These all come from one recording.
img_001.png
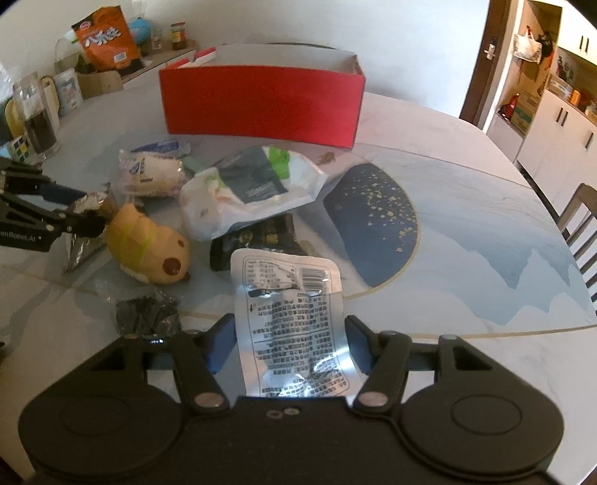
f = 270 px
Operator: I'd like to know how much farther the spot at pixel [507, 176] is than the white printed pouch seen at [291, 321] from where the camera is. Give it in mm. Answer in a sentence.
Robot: The depth of the spot at pixel [507, 176] exceeds that of the white printed pouch seen at [291, 321] by 247 mm.
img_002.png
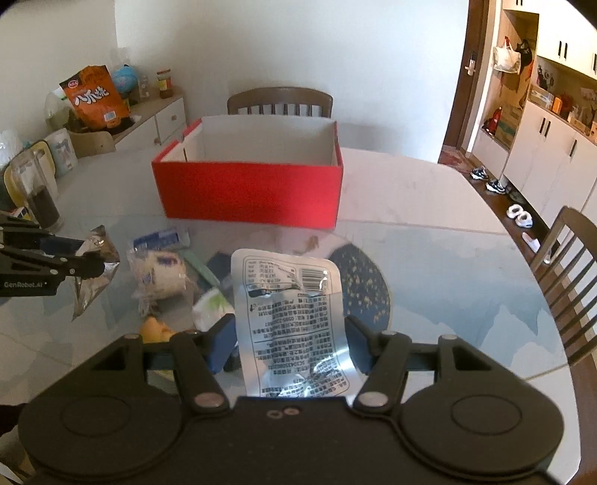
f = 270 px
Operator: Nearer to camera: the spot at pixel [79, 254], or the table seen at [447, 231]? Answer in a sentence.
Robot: Between the spot at pixel [79, 254] and the table seen at [447, 231], the one that comes first in depth is the spot at pixel [79, 254].
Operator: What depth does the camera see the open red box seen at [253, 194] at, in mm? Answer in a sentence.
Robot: From the lens, the open red box seen at [253, 194] is about 386 mm away.
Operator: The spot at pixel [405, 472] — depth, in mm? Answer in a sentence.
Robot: Looking through the camera, the spot at pixel [405, 472] is about 34 mm away.
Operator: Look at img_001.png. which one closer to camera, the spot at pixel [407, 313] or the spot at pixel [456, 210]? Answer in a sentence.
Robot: Looking at the spot at pixel [407, 313] and the spot at pixel [456, 210], the camera sits closer to the spot at pixel [407, 313].
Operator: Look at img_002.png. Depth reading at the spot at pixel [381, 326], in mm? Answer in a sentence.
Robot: The scene depth at the spot at pixel [381, 326] is 306 mm.
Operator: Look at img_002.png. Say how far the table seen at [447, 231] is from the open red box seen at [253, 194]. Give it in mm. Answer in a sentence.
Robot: Taking depth into account, the table seen at [447, 231] and the open red box seen at [253, 194] are 335 mm apart.
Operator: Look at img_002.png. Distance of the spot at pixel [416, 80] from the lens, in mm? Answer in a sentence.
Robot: The estimated depth of the spot at pixel [416, 80] from the camera is 998 mm.
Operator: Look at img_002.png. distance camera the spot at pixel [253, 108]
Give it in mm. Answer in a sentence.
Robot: The scene depth at the spot at pixel [253, 108] is 1089 mm.
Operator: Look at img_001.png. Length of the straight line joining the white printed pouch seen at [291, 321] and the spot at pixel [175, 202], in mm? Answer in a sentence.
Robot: distance from the white printed pouch seen at [291, 321] to the spot at pixel [175, 202] is roughly 202 mm
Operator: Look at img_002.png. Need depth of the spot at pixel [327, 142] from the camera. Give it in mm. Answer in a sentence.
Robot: The spot at pixel [327, 142] is at a depth of 520 mm.
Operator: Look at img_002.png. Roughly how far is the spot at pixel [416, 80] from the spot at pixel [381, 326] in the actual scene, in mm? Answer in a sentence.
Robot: A straight line from the spot at pixel [416, 80] to the spot at pixel [381, 326] would be 1218 mm long.
